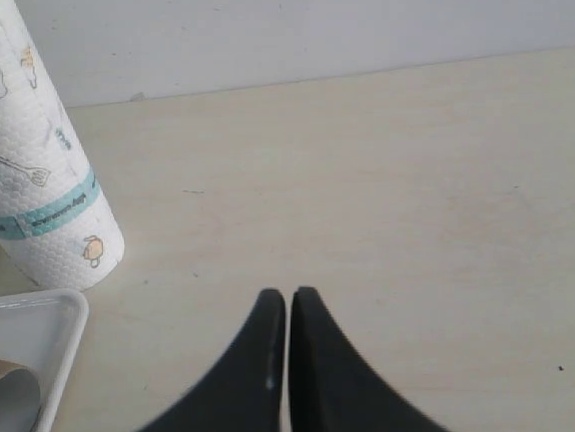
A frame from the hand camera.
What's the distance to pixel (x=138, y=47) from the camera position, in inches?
25.3

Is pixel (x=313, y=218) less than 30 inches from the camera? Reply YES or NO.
YES.

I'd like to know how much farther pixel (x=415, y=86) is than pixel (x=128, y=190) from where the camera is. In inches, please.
4.2

